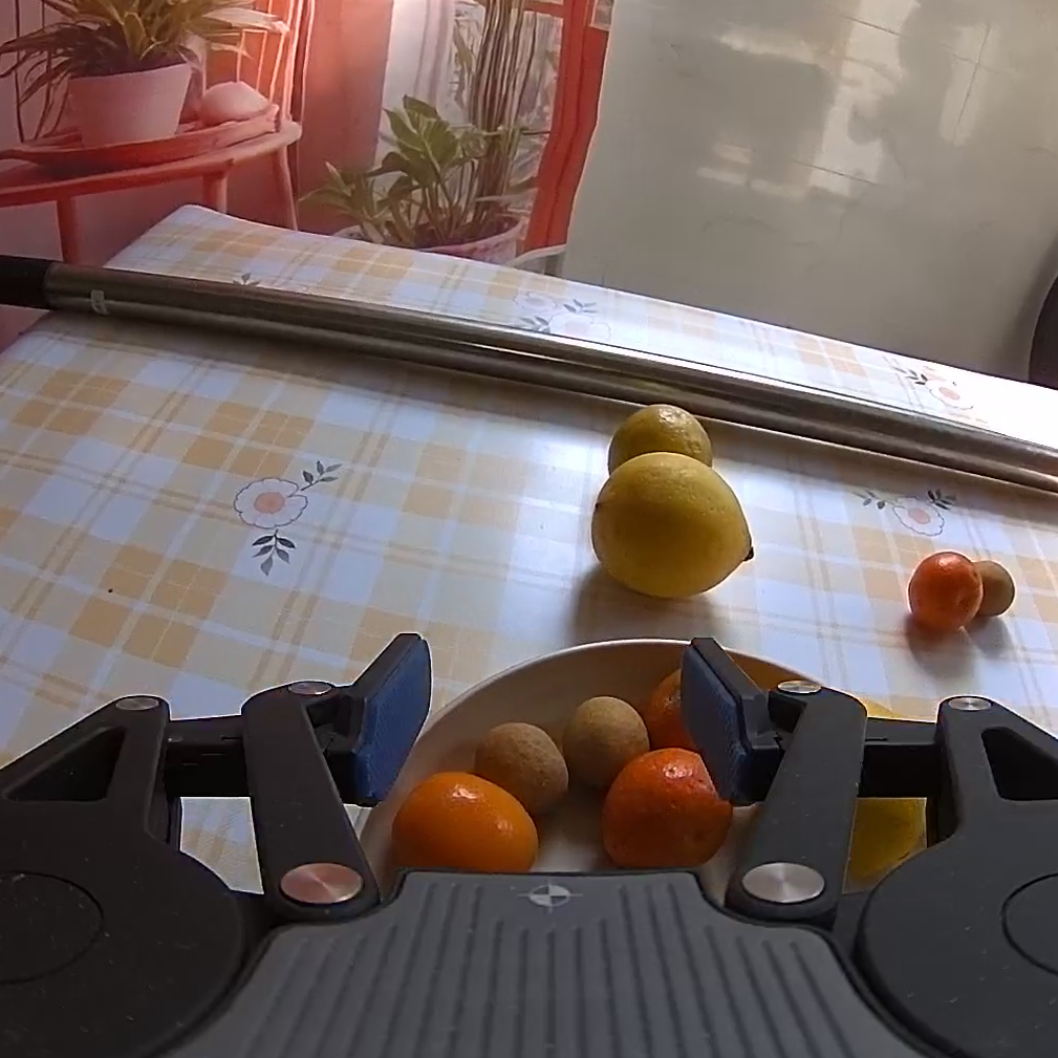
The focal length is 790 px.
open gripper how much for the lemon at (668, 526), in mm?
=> 57 mm
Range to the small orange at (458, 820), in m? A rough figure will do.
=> 0.19 m
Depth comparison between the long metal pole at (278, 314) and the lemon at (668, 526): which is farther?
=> the long metal pole
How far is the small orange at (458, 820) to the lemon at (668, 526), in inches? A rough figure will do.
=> 5 in
